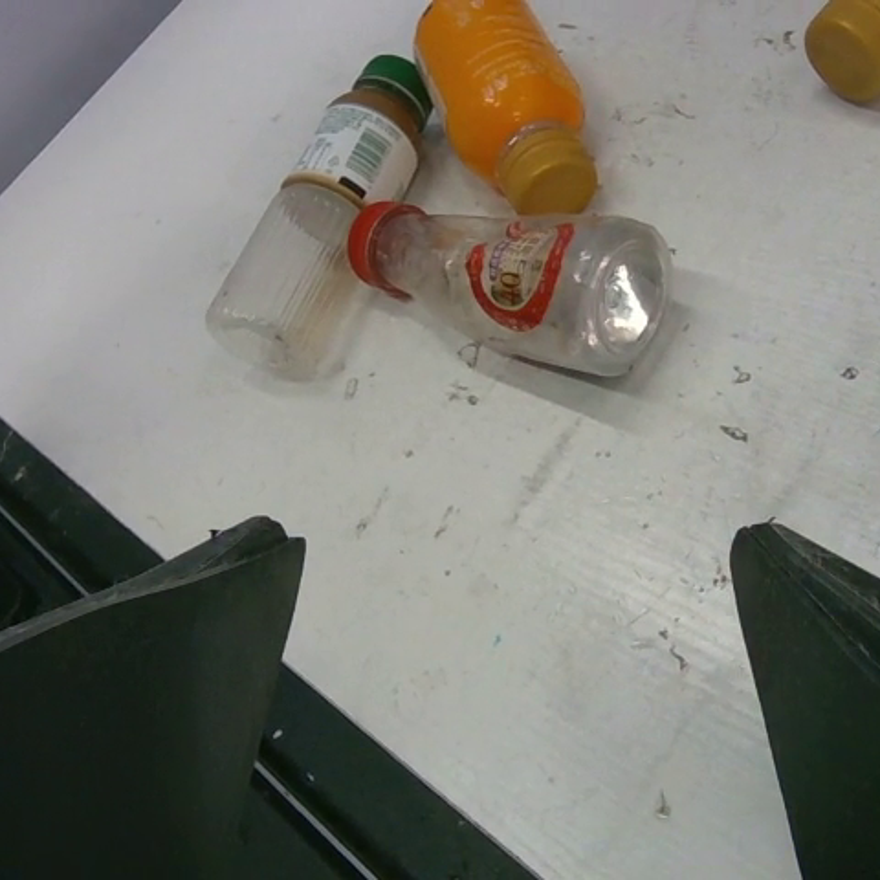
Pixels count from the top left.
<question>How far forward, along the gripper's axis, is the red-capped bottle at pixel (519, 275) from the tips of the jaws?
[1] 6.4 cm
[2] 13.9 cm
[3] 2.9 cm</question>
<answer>2</answer>
